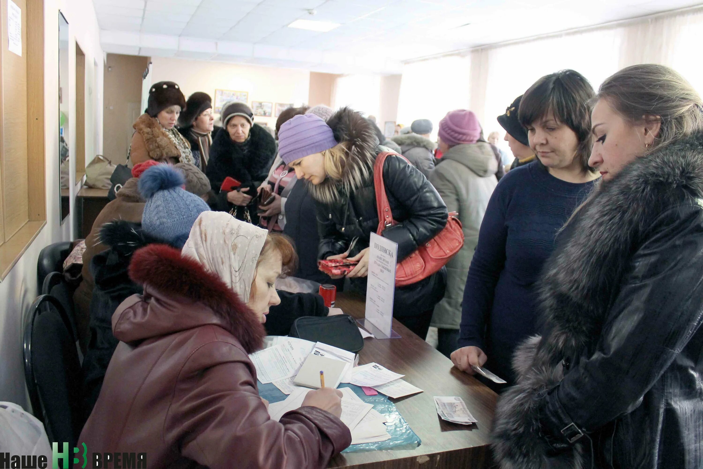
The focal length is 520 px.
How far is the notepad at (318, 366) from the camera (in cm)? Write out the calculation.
Edge pixels: (300, 368), (341, 378)
Real size ≈ 11.7 cm
Size in the image = √((341 − 300)² + (378 − 368)²) = 42 px
Distance = focal length × real size ÷ size in the image = 520 × 11.7 ÷ 42 = 144.9 cm
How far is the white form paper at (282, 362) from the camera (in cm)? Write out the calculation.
Edge pixels: (254, 365), (314, 343)
Real size ≈ 18.9 cm
Size in the image = √((314 − 254)² + (365 − 343)²) = 64 px
Distance = focal length × real size ÷ size in the image = 520 × 18.9 ÷ 64 = 153.6 cm
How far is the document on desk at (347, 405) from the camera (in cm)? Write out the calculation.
Edge pixels: (269, 404), (364, 417)
Real size ≈ 23.7 cm
Size in the image = √((364 − 269)² + (417 − 404)²) = 96 px
Distance = focal length × real size ÷ size in the image = 520 × 23.7 ÷ 96 = 128.4 cm
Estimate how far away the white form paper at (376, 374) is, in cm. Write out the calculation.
Edge pixels: (349, 381), (403, 375)
Real size ≈ 15.3 cm
Size in the image = √((403 − 349)² + (381 − 375)²) = 54 px
Distance = focal length × real size ÷ size in the image = 520 × 15.3 ÷ 54 = 147.3 cm
